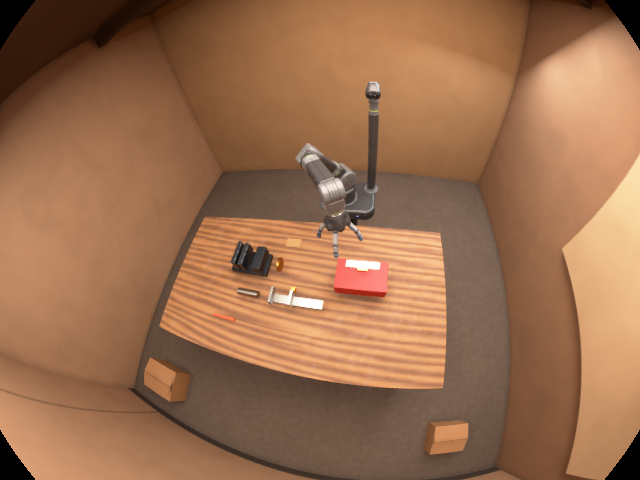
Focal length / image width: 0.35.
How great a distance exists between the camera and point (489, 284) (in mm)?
1722

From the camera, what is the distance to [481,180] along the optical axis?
228.6 centimetres

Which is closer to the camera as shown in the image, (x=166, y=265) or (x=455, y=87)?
(x=455, y=87)

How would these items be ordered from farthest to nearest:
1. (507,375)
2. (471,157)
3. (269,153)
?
(269,153) > (471,157) > (507,375)

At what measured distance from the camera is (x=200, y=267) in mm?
1272

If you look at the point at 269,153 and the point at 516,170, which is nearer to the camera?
the point at 516,170

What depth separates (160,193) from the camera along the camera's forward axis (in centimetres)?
204.1

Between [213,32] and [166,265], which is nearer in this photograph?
[213,32]

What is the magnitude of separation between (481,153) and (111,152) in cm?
390.7

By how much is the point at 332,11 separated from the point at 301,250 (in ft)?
6.554

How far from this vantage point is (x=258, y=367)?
1637 mm

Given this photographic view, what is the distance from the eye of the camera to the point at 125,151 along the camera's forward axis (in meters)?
1.470

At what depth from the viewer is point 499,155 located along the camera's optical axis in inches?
70.64

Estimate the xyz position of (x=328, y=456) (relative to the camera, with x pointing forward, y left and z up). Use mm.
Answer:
(1162, -66, -1679)

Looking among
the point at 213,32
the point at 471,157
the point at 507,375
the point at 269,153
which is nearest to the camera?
the point at 507,375

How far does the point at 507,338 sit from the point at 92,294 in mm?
3795

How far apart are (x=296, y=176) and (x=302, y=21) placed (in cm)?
188.7

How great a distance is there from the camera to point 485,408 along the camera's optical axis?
1.130m

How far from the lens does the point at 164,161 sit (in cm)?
201.4

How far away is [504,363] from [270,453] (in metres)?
2.140

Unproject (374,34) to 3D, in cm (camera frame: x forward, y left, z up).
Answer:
(131.6, -47.0, 177.1)

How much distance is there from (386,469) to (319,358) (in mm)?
1352

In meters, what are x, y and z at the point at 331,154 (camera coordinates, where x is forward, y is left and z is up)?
(2.611, -0.141, 1.048)
